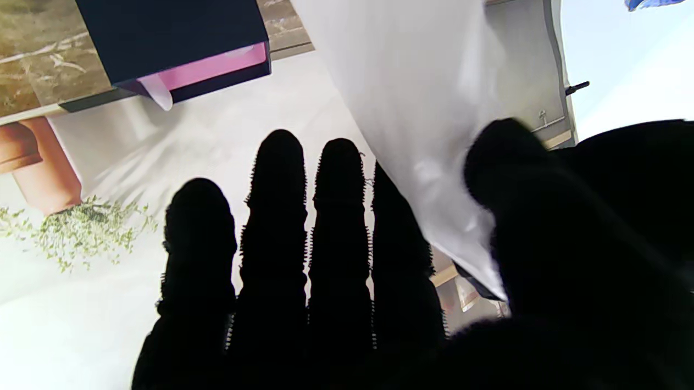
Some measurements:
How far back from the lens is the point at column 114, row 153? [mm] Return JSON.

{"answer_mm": 526}

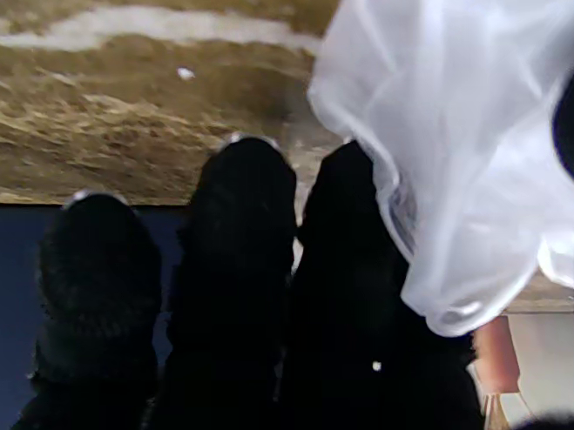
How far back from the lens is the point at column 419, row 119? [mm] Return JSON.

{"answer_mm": 88}

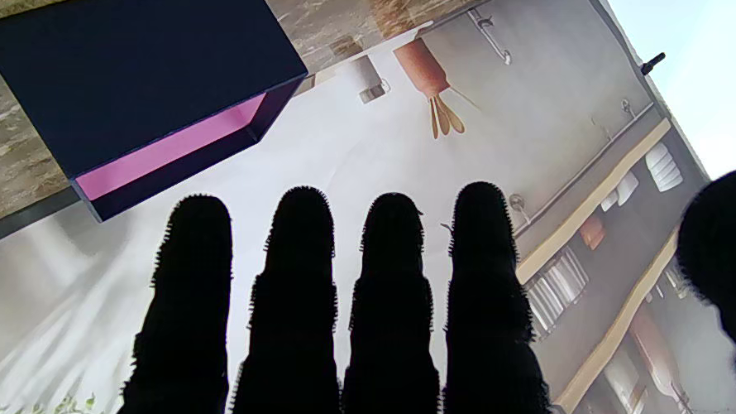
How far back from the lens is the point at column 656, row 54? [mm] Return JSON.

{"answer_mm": 1009}

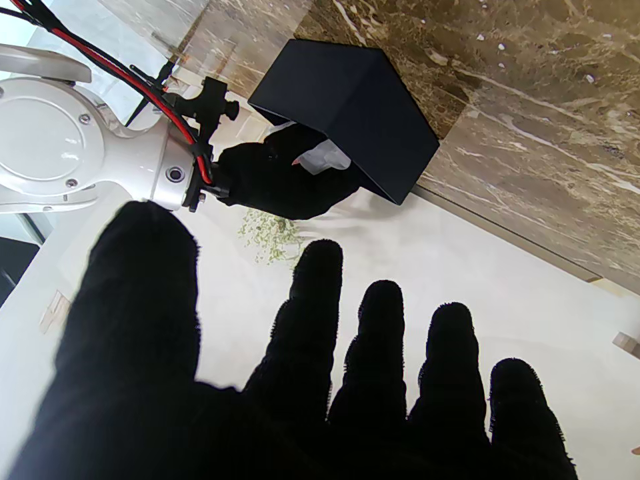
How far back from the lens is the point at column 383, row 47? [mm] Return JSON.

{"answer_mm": 264}

